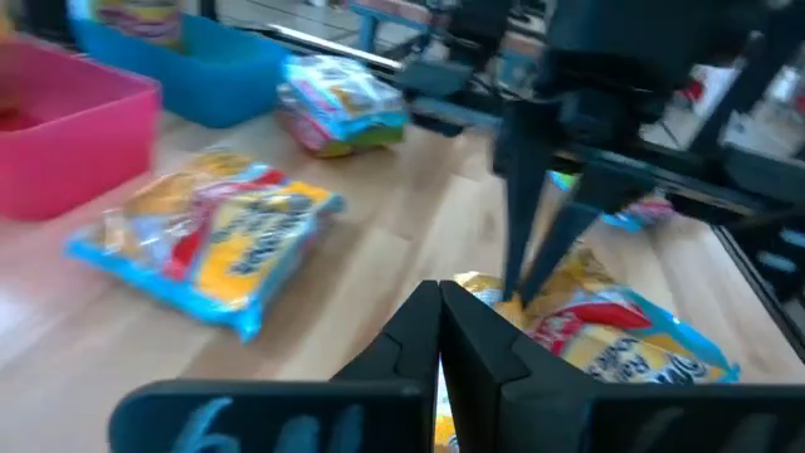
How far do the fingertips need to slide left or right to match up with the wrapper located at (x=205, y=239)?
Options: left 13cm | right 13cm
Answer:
left 13cm
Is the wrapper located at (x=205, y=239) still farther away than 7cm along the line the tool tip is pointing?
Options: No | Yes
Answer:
Yes
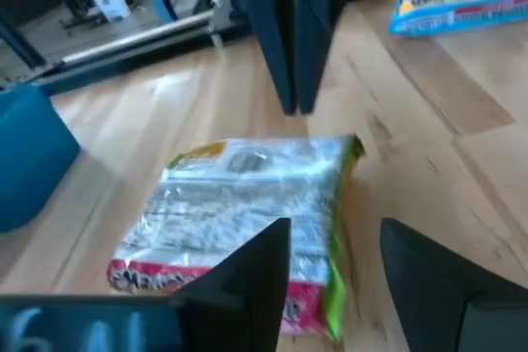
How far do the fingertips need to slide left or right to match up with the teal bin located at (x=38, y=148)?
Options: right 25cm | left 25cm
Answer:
left 25cm
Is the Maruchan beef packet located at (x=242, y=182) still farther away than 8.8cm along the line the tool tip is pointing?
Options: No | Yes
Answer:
No
